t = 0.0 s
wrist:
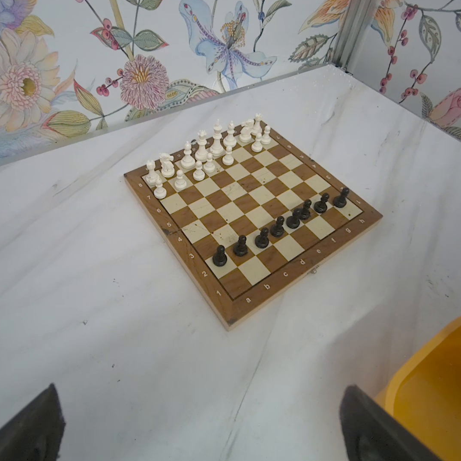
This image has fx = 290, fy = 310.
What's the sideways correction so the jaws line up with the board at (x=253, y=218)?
Looks like 6.6 cm to the right.
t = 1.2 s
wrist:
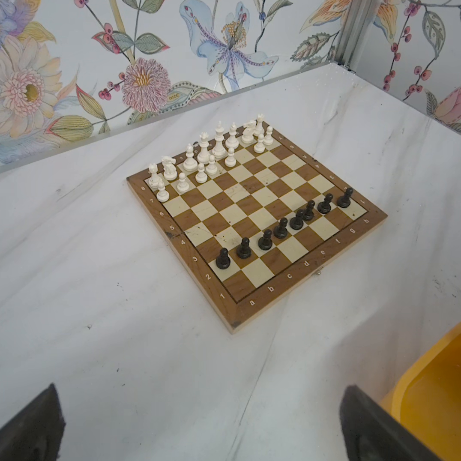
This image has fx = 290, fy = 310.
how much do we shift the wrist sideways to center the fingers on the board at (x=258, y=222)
7.1 cm to the right to line up with the board at (x=258, y=222).
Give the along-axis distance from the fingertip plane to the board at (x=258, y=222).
That'd be 25.7 cm.
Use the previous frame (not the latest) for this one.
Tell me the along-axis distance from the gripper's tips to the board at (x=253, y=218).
26.3 cm.
